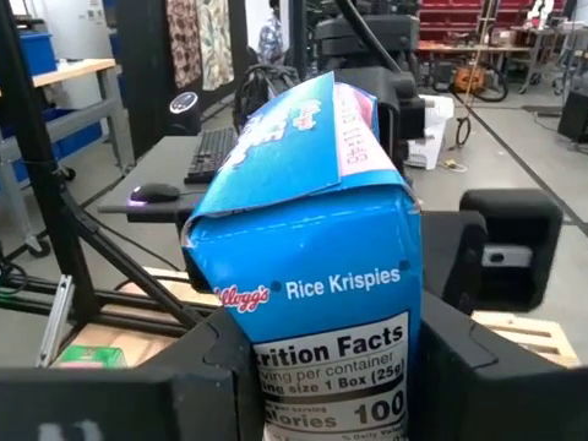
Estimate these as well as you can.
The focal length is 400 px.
Less than 2 inches between the lens and the point at (x=260, y=346)? (yes/no) No.
From the camera's point of view, is the point at (x=156, y=179) more than 90 inches away? (yes/no) No.
From where this photo was taken, how far away is the point at (x=572, y=229)? A rough figure will do. 114 inches.
depth of the point at (x=197, y=246)
A rough figure will do. 3 inches.
I want to know how far the point at (x=572, y=229) is from the point at (x=156, y=179). A rough figure will do. 118 inches.
